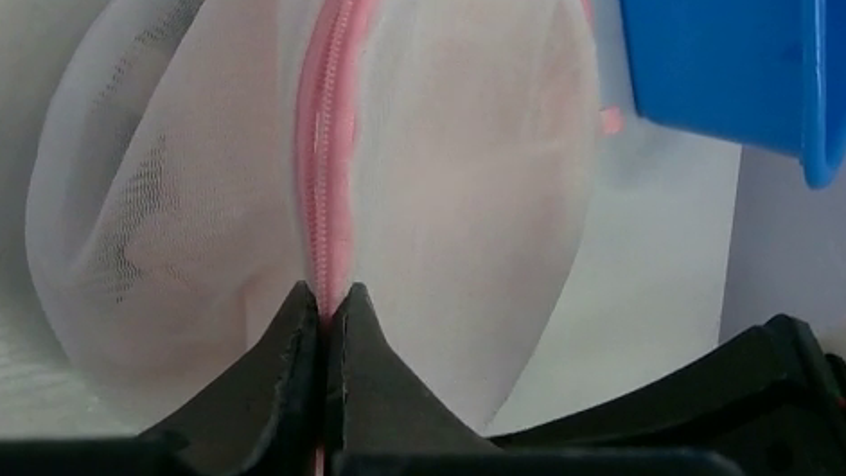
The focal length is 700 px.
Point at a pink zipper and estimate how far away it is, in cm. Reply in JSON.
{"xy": [326, 96], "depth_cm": 12.6}
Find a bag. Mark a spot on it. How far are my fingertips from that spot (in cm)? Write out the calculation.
Where the fingertips would meet: at (341, 288), depth ≈ 14.8 cm
Bag: at (250, 184), depth ≈ 15.9 cm
Forward = object depth - fingertip depth = 15.9 - 14.8 = 1.1 cm
Right of the fingertips ≈ -2.1 cm
Down from the fingertips ≈ -2.2 cm
Total distance = √(forward² + right² + down²) = √(1.1² + (-2.1)² + (-2.2)²) = 3.2 cm
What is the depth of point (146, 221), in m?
0.18
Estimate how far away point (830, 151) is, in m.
0.46
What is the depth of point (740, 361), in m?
0.20
